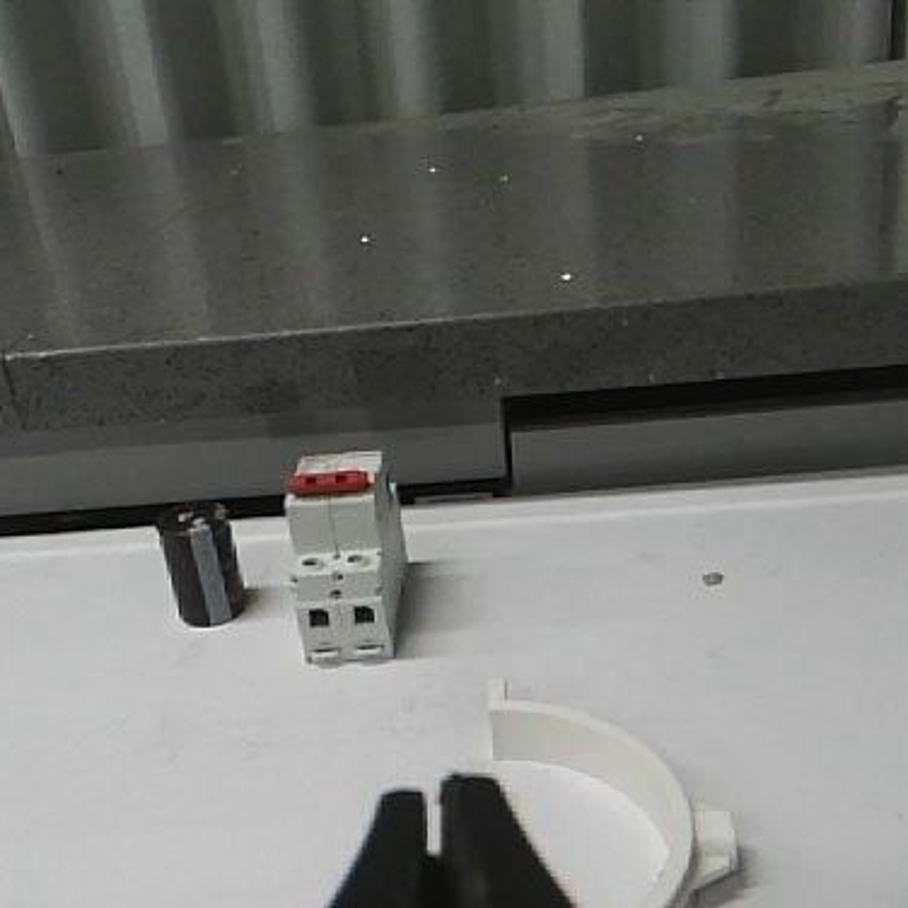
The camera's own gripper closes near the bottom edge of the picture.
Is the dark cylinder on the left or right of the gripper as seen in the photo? left
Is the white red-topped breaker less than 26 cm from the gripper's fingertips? no
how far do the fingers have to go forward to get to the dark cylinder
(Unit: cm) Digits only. 36.2
